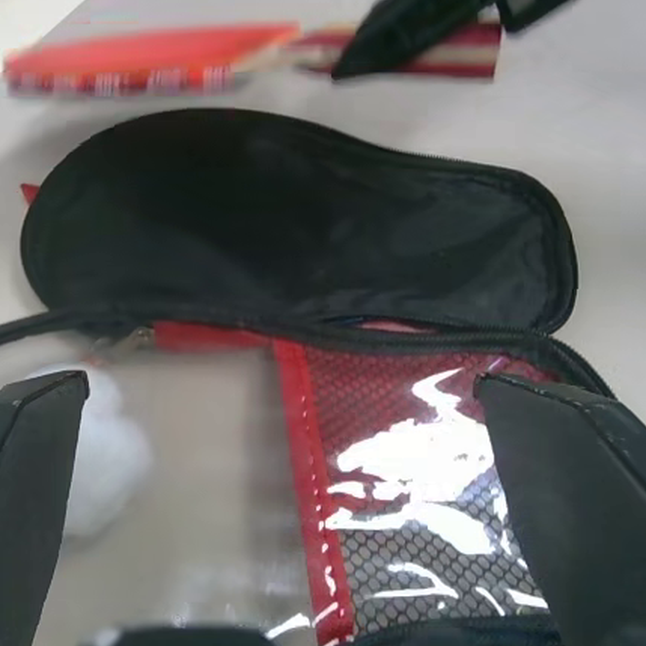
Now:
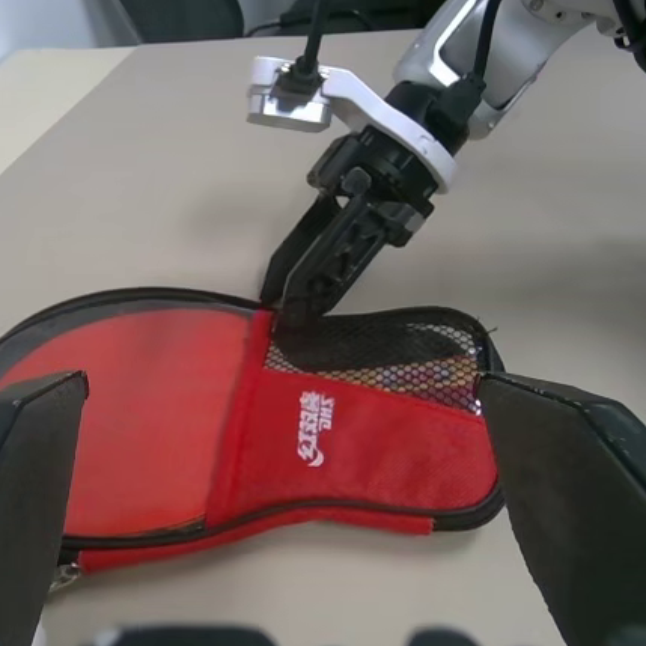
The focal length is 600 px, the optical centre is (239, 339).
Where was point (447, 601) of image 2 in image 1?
hidden
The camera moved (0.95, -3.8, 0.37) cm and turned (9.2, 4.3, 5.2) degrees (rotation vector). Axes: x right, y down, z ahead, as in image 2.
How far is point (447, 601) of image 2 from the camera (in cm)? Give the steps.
Match in image 1: hidden, so can't triangulate
Depth ≈ 23.6 cm
